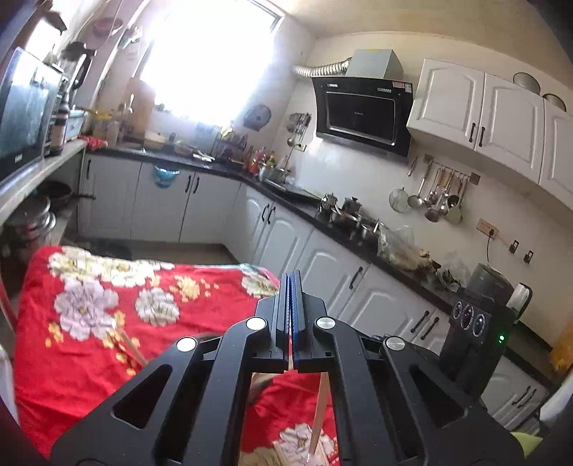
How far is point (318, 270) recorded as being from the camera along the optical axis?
3.956ft

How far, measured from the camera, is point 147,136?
55.27 inches

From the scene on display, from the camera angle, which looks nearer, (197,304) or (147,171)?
(197,304)

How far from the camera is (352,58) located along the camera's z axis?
133.5cm

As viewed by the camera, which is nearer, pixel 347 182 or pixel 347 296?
pixel 347 296

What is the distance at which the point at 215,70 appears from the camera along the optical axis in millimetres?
1673

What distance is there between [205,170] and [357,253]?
119.9cm

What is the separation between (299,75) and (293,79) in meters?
0.092

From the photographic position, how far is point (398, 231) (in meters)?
1.019

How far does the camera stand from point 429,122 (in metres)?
0.986

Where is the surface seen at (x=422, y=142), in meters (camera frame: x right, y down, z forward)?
(0.918, -0.584, 1.199)

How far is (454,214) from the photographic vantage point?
1089 mm

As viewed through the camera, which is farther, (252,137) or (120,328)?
(252,137)

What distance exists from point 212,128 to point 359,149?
1369 millimetres

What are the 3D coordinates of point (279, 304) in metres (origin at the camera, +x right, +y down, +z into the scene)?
(-0.003, 0.034, 0.097)

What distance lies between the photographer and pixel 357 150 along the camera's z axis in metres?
1.669

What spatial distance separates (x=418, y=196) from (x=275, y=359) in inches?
61.45

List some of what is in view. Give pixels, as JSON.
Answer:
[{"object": "thin pale wooden chopstick", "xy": [320, 412]}, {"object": "window", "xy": [212, 60]}, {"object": "cabinets", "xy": [475, 107]}]
